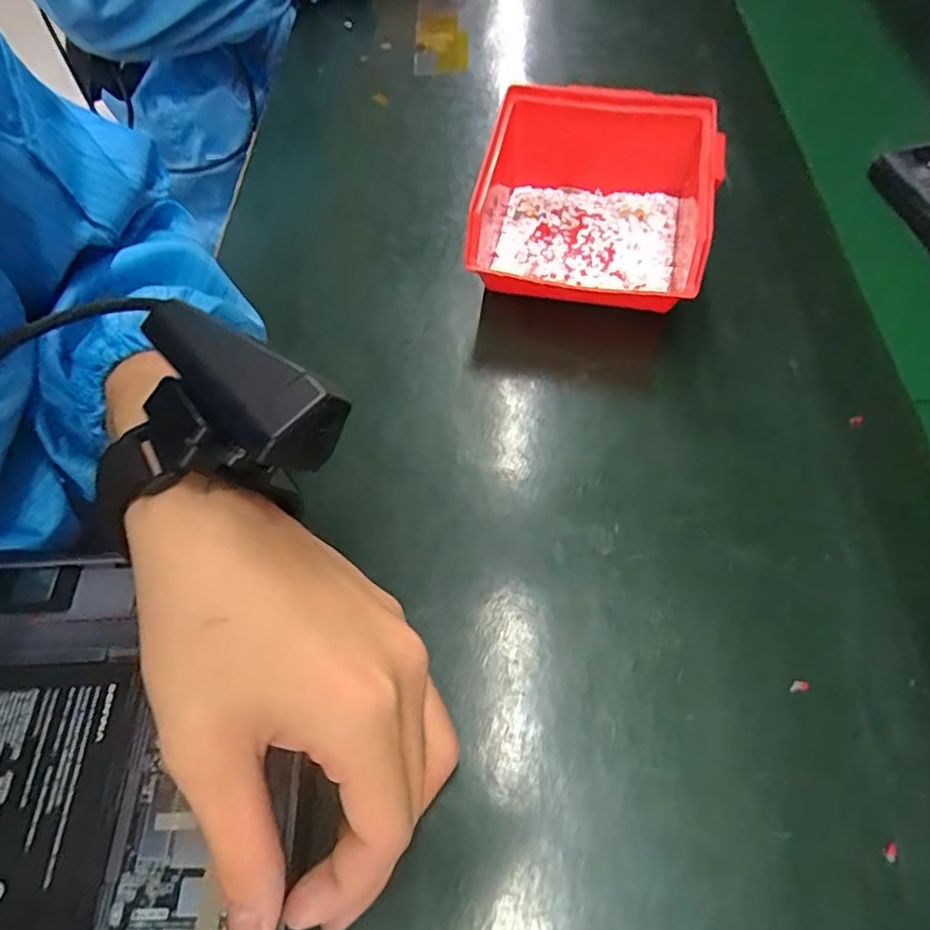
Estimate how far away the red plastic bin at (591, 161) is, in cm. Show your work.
Opposite edges: (469, 199), (715, 198)
Real span ≈ 14.4 cm
Apparent span = √((715 - 469)² + (199 - 198)²) = 246 px
Focal length ≈ 610 px
Depth = focal length · real span / apparent span = 610 · 14.4 / 246 = 35.7 cm
